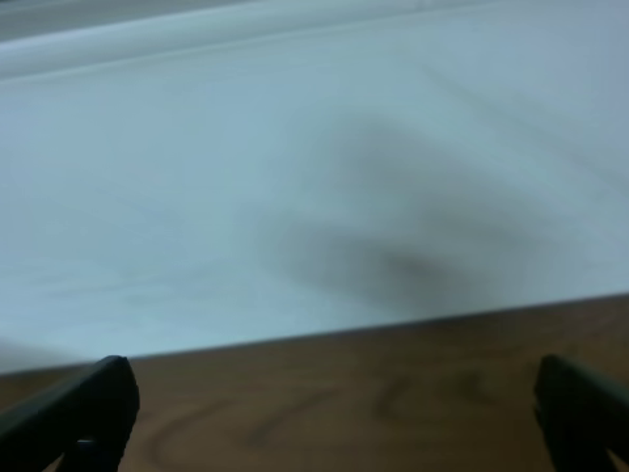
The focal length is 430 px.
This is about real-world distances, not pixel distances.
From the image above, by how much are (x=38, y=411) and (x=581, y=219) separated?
16.79 inches

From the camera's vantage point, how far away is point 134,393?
0.098m

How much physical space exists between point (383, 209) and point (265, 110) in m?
0.129

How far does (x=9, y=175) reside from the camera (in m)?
0.309

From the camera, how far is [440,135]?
0.310 metres

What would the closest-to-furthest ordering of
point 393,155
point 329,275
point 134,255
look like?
point 393,155, point 134,255, point 329,275

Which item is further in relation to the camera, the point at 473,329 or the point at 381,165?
the point at 473,329

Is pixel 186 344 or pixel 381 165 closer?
pixel 381 165

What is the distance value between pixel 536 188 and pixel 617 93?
0.290 ft

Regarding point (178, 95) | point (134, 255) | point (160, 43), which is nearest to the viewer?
point (160, 43)

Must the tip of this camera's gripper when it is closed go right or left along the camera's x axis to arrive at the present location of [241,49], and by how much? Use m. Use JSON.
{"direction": "left", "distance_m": 0.047}

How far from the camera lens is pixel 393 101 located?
28.9 cm

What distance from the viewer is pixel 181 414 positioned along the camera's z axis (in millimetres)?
467

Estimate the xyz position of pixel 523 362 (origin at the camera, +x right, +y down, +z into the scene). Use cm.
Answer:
(22.4, 13.6, 44.7)

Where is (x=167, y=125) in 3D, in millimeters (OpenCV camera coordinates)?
(-99, -75, 289)

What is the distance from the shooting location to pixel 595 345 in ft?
1.466

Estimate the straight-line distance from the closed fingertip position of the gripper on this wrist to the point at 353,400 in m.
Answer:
0.383

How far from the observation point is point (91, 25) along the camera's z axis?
0.261 meters

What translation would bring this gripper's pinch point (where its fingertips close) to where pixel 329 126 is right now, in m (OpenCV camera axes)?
(0.008, -0.112, 0.207)

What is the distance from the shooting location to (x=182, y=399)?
1.567 ft

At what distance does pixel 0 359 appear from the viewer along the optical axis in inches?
20.09

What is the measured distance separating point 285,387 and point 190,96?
325 mm

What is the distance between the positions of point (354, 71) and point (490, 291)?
0.303m

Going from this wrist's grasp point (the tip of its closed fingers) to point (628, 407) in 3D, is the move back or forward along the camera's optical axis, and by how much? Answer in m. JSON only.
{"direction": "back", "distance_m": 0.029}

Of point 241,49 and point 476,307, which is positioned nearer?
point 241,49

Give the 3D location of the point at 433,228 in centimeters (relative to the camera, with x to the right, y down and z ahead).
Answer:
(10.6, -0.6, 37.5)

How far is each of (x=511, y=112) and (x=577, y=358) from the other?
0.296 m
